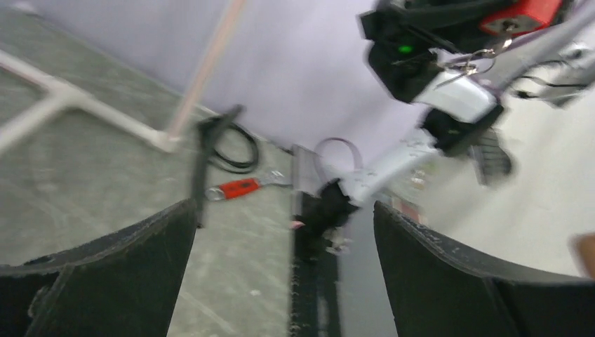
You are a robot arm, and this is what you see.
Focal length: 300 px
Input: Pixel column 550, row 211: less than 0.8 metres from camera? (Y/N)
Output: N.
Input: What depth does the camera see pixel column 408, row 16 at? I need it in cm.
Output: Around 20.9 centimetres.
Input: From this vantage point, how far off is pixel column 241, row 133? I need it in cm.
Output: Around 80.0 centimetres.
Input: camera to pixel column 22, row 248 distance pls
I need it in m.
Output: Around 0.383 metres.
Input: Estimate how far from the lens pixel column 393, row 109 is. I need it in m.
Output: Around 0.841 metres.
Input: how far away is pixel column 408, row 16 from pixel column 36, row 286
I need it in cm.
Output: Around 23.7 centimetres.
